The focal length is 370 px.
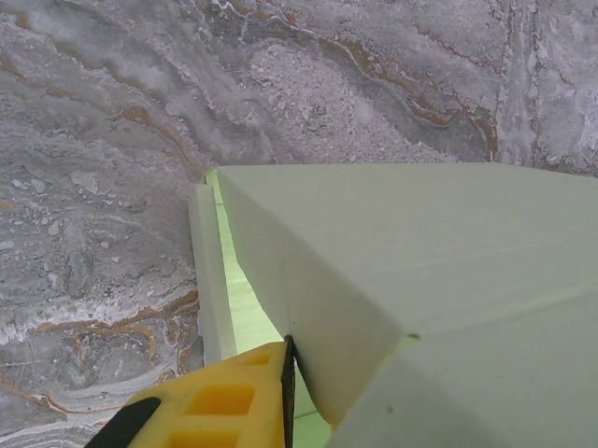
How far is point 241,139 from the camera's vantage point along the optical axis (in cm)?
17.0

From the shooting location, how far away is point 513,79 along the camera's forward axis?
0.821 ft

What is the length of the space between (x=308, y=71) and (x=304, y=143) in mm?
38

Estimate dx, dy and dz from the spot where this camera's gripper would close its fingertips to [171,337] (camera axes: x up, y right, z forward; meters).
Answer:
(-0.012, -0.056, 0.059)

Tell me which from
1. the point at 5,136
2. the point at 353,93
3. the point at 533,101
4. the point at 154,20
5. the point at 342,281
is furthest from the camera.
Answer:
the point at 533,101

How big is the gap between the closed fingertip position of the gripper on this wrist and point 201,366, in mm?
81

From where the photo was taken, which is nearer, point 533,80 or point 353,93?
point 353,93

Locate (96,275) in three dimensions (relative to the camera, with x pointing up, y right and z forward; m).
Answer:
(-0.020, -0.081, 0.142)

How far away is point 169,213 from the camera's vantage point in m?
0.155

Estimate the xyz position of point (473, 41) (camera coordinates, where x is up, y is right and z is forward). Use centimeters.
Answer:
(12.0, 11.1, 23.7)

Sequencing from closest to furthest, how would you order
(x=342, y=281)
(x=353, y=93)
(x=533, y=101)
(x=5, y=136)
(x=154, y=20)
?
(x=342, y=281) < (x=5, y=136) < (x=154, y=20) < (x=353, y=93) < (x=533, y=101)

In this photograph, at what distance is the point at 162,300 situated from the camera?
0.151 meters

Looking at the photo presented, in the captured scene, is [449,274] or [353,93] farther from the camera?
[353,93]

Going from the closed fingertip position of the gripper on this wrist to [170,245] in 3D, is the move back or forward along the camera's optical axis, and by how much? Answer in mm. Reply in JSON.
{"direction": "forward", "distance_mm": 61}

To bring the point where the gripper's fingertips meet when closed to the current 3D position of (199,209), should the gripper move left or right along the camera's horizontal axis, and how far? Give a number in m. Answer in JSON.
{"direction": "left", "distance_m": 0.042}

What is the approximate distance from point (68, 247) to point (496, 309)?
0.479 ft

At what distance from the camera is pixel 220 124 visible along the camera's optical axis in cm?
16.6

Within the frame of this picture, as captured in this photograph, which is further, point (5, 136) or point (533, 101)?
point (533, 101)

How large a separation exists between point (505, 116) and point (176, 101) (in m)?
0.210

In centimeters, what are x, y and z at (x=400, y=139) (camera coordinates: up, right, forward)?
(4.8, 5.5, 20.7)

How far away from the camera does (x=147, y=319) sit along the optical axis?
0.148m

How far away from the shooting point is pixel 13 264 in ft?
0.432

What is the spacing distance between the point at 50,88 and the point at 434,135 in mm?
192

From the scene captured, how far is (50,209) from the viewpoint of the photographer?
13.8 centimetres

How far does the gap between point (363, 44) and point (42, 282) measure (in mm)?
189

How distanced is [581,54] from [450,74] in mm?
145

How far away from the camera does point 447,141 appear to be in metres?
0.221
